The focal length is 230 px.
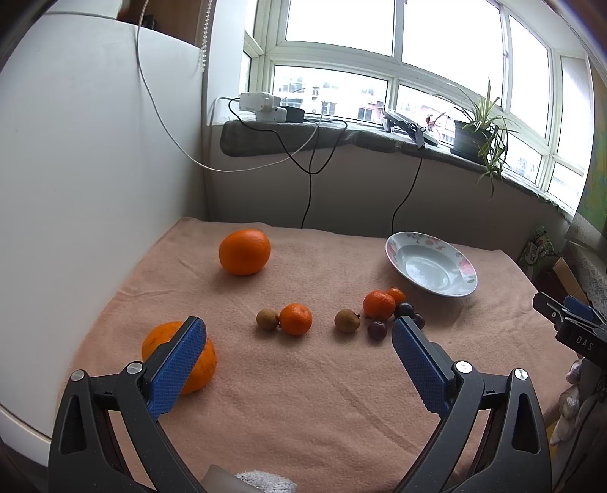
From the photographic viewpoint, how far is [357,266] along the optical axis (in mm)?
368

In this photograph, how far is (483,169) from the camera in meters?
0.48

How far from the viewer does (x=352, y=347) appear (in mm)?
239

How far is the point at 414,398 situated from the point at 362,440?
72mm

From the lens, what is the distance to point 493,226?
577mm

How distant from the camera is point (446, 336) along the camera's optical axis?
0.25m

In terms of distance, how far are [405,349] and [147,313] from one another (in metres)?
0.29

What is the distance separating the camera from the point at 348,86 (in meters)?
1.02

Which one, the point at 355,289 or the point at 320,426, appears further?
the point at 355,289

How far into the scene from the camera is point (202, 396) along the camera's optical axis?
0.17m

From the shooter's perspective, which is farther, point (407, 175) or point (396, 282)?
point (407, 175)

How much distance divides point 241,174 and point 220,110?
19.4 cm

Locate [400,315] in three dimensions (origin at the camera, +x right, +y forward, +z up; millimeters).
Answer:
(127, 267, -79)

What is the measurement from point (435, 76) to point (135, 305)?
1564 millimetres

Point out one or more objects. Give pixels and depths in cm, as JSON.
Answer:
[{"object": "plate", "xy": [394, 246], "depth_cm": 38.1}]

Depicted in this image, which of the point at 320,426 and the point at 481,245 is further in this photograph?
the point at 481,245

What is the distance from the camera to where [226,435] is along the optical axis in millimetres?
146

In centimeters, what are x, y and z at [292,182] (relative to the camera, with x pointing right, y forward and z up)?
(-1.6, 53.4, 16.5)
